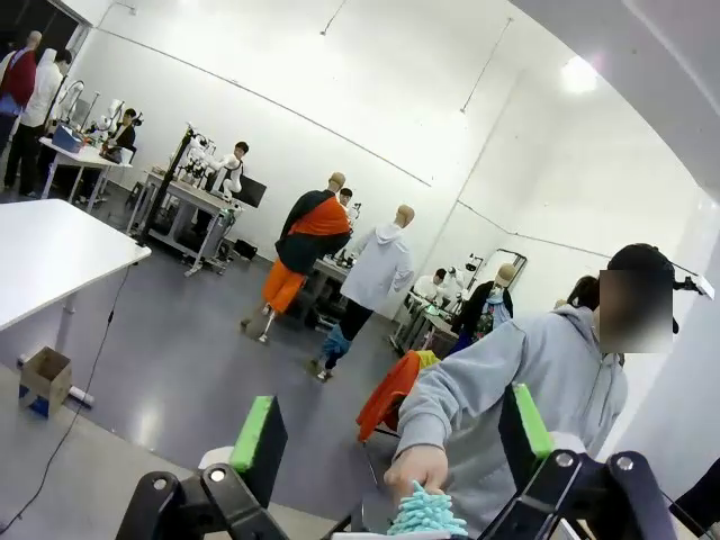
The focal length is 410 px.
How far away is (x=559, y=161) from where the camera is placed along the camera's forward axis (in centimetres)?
554.4

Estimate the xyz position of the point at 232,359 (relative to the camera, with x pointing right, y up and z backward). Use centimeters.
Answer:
(-96.6, -62.4, -292.4)

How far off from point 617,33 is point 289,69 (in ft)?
15.682

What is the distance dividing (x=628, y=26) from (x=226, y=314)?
3.662 m

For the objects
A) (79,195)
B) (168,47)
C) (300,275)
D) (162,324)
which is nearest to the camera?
(162,324)

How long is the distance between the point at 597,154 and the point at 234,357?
4.945 meters

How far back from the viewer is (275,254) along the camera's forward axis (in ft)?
18.894

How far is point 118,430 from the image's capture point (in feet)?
5.375

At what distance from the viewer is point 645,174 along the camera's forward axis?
3609mm

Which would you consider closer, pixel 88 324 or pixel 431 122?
pixel 88 324

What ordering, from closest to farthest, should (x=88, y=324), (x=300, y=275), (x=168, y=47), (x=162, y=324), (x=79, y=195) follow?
(x=88, y=324)
(x=162, y=324)
(x=300, y=275)
(x=79, y=195)
(x=168, y=47)

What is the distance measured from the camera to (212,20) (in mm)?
4899

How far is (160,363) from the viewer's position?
2372 mm

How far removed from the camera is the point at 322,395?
313.0 cm

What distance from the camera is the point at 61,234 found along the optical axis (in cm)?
122.1

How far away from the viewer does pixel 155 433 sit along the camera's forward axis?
1.783 metres

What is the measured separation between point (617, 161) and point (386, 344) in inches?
149.08

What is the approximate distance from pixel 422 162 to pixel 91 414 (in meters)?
5.068

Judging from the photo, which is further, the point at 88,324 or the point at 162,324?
the point at 162,324

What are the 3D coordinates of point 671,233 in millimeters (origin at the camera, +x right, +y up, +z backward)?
(2869, 398, -2984)

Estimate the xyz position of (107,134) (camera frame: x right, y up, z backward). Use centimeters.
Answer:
(-281.5, 157.9, -373.0)

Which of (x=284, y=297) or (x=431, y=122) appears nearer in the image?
(x=284, y=297)

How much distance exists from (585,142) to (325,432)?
16.832 ft
